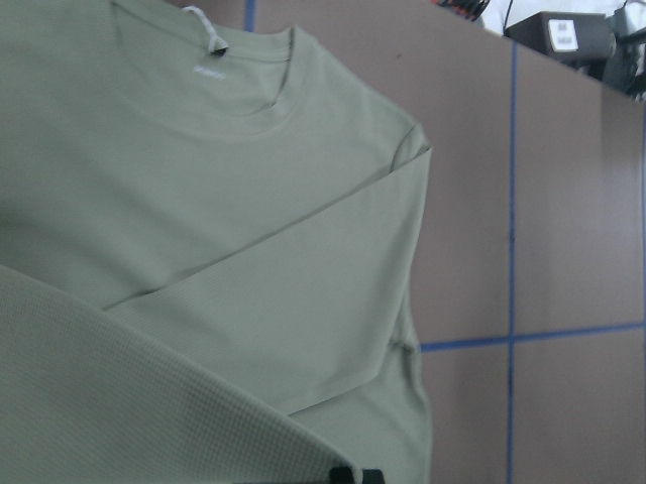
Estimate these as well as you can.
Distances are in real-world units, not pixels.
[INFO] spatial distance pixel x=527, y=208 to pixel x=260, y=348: 446 mm
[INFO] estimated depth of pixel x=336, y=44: 485 mm
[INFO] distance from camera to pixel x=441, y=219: 562 mm
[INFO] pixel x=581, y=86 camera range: 760 mm
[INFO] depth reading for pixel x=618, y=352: 792 mm
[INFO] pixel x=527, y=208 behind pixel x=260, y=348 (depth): 247 mm
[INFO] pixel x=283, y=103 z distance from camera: 446 mm
